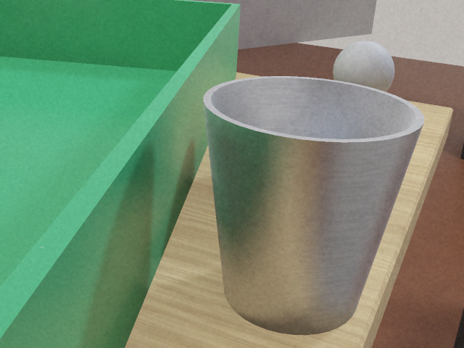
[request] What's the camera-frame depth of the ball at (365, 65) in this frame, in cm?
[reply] about 52.9 centimetres
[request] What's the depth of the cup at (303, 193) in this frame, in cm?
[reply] about 20.6 centimetres
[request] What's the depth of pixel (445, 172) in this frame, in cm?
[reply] about 241.6 centimetres
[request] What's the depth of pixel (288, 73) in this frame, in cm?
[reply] about 382.6 centimetres
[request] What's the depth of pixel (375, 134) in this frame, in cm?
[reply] about 25.9 centimetres
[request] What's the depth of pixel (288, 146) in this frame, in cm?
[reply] about 19.8 centimetres
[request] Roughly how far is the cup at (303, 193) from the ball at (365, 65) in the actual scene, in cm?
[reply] about 35.2 centimetres
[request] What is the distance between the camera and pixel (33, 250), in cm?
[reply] about 14.9 centimetres
